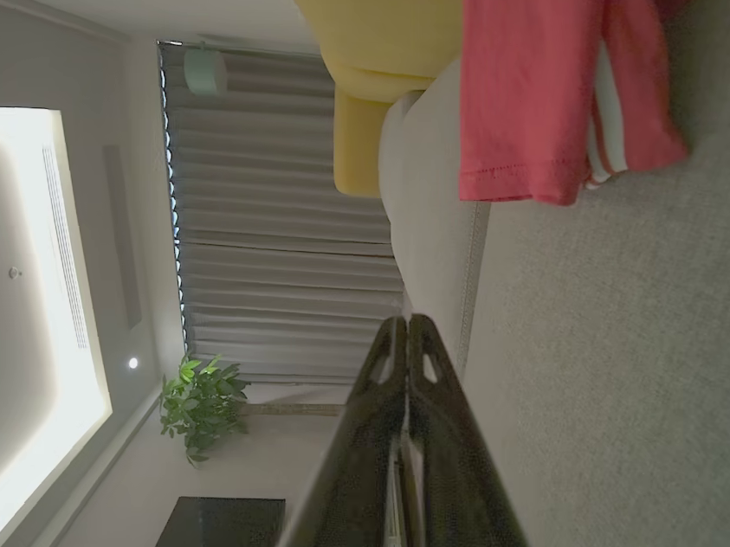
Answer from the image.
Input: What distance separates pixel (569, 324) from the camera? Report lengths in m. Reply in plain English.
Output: From the lens, pixel (569, 324) is about 0.21 m away.
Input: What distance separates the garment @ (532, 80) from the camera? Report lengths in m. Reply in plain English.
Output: From the lens, the garment @ (532, 80) is about 0.19 m away.
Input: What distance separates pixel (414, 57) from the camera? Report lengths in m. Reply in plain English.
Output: From the lens, pixel (414, 57) is about 1.10 m away.
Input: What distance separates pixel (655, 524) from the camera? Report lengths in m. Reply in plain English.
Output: From the lens, pixel (655, 524) is about 0.14 m away.
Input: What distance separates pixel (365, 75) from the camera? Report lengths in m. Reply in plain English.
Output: From the lens, pixel (365, 75) is about 1.58 m away.
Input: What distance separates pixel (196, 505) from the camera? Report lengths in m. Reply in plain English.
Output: From the lens, pixel (196, 505) is about 2.80 m away.
